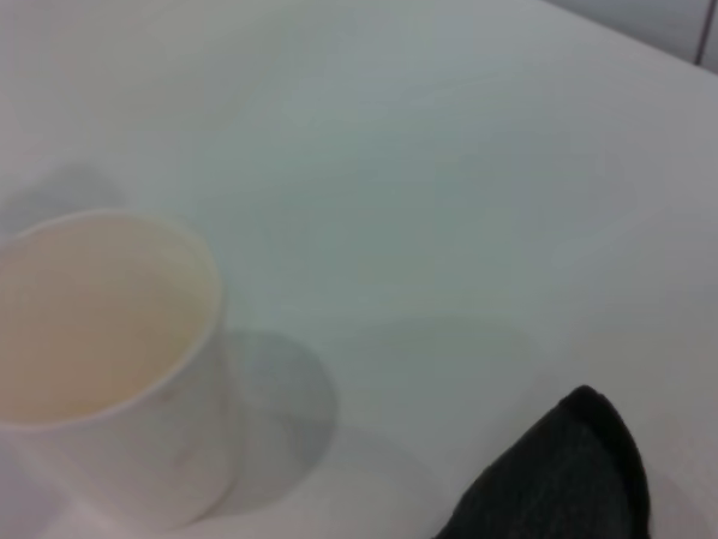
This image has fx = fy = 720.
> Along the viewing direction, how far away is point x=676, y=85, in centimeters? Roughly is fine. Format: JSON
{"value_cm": 37}
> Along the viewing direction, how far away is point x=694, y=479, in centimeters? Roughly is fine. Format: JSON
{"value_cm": 24}
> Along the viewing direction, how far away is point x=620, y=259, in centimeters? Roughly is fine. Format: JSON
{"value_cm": 30}
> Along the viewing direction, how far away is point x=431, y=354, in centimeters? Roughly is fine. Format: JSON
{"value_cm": 28}
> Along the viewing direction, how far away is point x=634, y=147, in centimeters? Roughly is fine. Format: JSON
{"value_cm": 35}
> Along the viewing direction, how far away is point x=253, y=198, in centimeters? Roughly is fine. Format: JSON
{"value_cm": 34}
